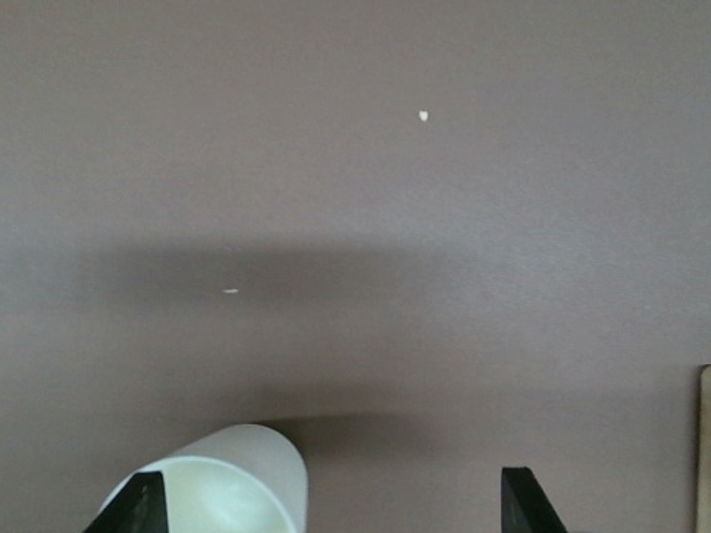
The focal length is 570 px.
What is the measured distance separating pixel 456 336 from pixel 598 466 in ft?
0.303

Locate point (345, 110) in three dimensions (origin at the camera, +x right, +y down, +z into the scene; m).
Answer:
(-0.005, -0.076, 0.278)

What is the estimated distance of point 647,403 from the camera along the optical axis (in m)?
0.266

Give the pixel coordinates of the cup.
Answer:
[222, 526]

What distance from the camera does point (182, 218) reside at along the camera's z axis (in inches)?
11.15

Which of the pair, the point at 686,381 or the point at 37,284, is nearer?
the point at 686,381

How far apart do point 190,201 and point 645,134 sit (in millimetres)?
223

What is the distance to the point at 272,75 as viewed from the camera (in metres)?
0.281

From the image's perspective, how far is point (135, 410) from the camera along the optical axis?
0.284 meters

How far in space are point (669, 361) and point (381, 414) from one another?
5.51 inches

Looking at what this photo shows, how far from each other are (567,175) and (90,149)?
0.772ft

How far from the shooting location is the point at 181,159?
0.930 ft

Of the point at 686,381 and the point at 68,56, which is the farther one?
the point at 68,56

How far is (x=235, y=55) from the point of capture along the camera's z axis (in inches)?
11.10

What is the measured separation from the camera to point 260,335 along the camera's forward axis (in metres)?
0.280

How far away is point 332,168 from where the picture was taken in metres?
0.278

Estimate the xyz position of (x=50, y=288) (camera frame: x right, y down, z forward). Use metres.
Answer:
(-0.153, 0.011, 0.288)
